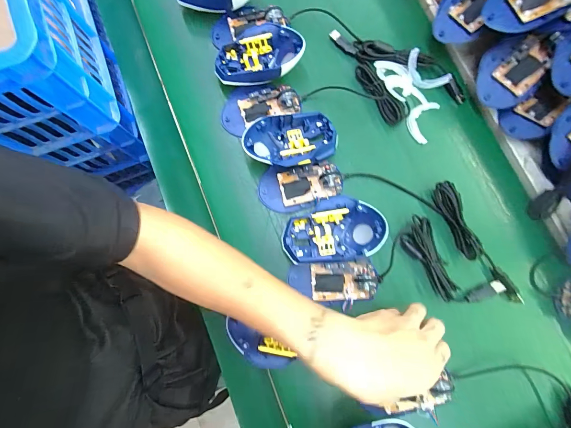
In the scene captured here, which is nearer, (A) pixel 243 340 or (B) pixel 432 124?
(A) pixel 243 340

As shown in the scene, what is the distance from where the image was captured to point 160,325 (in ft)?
1.30

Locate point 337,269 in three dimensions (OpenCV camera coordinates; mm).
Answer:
(64, 69, 357)

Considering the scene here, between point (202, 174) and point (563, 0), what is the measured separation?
45.7 centimetres

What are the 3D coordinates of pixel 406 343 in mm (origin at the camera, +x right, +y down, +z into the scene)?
(111, 119, 266)

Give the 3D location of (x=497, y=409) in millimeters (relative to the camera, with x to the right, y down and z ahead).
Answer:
(253, 234, 347)

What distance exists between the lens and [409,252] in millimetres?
368

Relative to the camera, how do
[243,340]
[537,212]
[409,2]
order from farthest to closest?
[409,2]
[537,212]
[243,340]

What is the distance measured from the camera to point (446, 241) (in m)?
0.37

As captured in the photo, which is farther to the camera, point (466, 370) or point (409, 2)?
point (409, 2)

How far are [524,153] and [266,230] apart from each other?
1.177 feet

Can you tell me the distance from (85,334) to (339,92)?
42.7 centimetres

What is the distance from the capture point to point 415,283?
1.210ft

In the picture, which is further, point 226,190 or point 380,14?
point 380,14

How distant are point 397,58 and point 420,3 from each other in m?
0.11

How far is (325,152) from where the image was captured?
1.221 feet

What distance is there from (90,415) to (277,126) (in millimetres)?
380

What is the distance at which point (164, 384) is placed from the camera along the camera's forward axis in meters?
0.38

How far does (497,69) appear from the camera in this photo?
0.37 meters

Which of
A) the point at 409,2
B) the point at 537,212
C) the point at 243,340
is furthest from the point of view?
the point at 409,2

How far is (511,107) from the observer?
38.3cm

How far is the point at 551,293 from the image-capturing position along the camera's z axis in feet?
1.18

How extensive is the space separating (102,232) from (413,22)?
1.654 ft
